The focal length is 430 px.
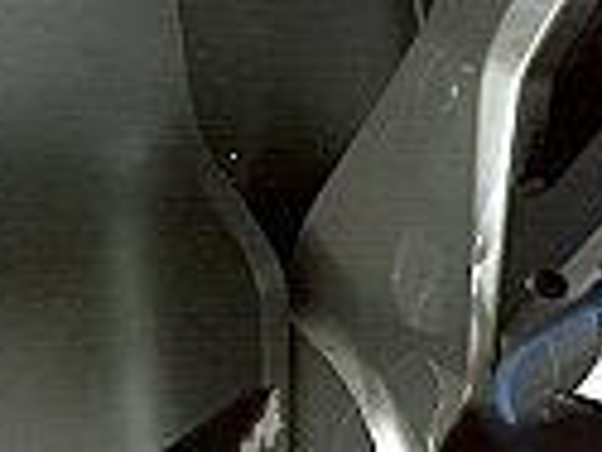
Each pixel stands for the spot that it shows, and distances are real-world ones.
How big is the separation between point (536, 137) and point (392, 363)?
0.077 metres

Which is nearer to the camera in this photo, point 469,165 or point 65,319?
point 469,165

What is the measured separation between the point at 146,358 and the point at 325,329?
65 mm

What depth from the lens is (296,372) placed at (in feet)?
0.505

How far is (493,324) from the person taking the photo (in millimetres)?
113

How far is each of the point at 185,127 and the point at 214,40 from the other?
5.7 cm

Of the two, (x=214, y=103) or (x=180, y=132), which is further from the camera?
(x=214, y=103)

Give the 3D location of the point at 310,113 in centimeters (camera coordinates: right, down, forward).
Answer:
(0.5, -6.0, 22.9)

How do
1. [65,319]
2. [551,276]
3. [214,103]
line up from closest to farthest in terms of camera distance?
[551,276], [65,319], [214,103]

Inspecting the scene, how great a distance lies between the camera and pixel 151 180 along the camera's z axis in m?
0.148

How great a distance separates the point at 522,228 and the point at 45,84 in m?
0.140

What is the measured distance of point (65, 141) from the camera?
136mm

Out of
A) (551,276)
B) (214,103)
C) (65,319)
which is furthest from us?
(214,103)

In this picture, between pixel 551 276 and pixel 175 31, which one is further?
pixel 175 31

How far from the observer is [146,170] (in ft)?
0.486

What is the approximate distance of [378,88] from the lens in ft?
0.853

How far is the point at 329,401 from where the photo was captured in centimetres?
14.3

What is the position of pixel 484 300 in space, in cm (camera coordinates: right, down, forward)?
(4.9, 2.0, 11.2)

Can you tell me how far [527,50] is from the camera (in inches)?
4.08

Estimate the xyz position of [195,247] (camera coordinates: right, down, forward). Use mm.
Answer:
(-35, 7, 145)

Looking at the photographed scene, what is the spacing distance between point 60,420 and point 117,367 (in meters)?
0.023

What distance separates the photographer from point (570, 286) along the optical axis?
0.103 metres

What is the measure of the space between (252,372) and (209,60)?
13.2cm
